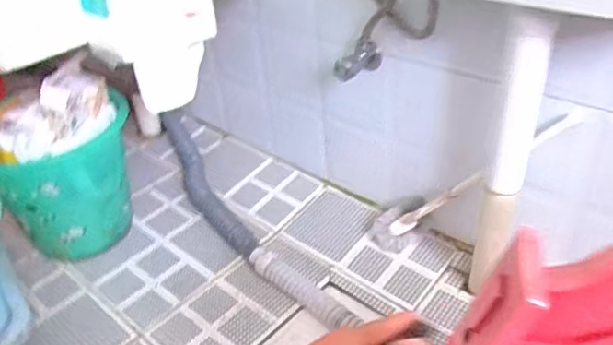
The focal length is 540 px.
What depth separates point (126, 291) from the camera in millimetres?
888

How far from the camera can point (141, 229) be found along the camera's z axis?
999 mm

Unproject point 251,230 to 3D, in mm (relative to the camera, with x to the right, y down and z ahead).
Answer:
(-100, 105, 976)

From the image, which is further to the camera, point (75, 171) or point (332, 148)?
point (332, 148)

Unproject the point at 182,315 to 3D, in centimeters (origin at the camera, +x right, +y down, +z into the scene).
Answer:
(-19.4, 22.3, 84.1)

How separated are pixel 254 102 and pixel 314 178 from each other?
0.205m

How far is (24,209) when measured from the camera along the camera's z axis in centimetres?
84.3

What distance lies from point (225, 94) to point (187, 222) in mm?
307

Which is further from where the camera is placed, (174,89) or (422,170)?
(422,170)

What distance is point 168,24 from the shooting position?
0.706 metres

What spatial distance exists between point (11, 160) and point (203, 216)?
351 millimetres

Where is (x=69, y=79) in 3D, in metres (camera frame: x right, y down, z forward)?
(-0.355, -0.139, 0.804)

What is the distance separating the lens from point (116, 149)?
911 mm

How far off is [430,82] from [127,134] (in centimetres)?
73.1

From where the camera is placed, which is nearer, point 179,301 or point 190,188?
point 179,301

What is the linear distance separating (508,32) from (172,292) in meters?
0.635

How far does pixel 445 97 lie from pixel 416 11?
0.453 ft

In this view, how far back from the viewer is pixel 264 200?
3.444 feet

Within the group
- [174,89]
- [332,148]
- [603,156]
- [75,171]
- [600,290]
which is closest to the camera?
[600,290]

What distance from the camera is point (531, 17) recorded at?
57.3 centimetres

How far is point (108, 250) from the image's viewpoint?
96.2 centimetres

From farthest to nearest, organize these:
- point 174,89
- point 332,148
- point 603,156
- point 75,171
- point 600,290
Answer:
point 332,148
point 75,171
point 174,89
point 603,156
point 600,290

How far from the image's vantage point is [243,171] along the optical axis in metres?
1.121
